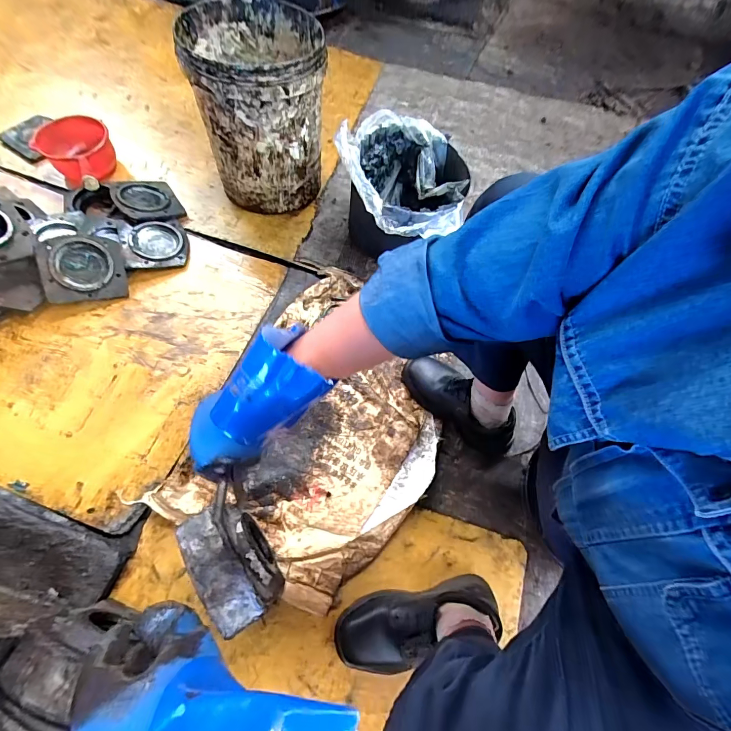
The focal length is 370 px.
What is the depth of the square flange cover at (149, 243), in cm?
90.3
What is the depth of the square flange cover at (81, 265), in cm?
83.3
